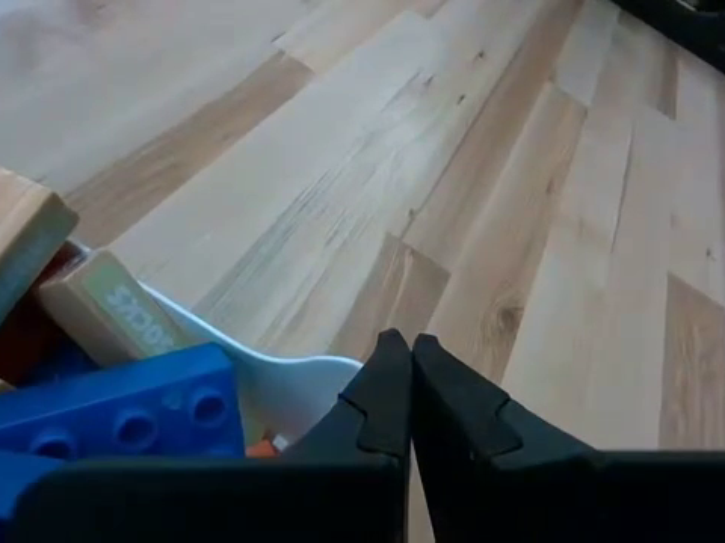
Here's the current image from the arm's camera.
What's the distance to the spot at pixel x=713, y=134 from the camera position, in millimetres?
I'd say 480 mm.
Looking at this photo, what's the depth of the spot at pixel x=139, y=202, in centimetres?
Estimated at 21.5 cm.
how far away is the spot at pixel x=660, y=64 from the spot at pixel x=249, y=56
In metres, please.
That's roughly 0.473 m.
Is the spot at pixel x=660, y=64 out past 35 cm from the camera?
yes
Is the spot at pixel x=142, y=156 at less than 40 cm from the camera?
yes
